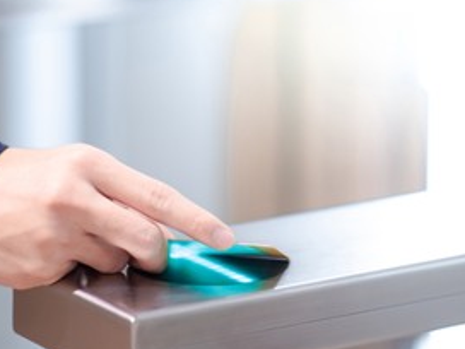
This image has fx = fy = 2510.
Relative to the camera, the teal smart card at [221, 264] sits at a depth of 1400 millimeters.
